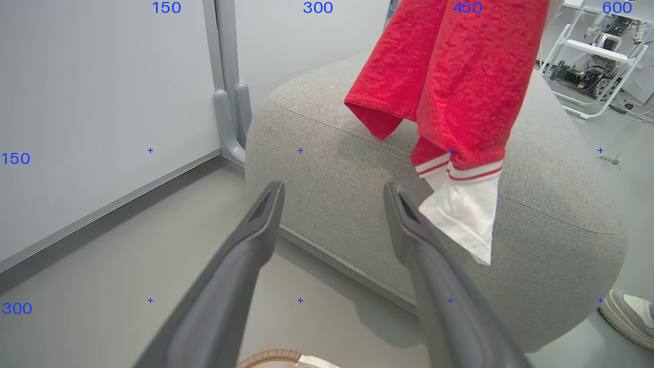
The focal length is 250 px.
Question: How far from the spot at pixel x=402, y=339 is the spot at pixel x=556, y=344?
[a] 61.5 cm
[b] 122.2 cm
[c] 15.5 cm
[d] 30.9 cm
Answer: d

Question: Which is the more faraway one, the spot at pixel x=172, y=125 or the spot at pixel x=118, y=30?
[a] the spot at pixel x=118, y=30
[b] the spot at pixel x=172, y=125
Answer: b

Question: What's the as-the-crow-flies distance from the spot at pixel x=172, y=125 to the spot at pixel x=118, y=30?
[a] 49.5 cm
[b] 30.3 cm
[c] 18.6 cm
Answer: c

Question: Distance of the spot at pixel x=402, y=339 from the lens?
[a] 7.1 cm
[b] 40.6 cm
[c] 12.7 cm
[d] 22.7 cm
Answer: b

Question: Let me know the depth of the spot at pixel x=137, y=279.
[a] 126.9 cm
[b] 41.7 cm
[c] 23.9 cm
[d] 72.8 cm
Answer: b

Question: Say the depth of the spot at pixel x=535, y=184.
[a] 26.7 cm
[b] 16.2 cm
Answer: a

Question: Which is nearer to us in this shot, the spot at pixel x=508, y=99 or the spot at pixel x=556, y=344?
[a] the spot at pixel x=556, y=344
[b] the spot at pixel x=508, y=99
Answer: b

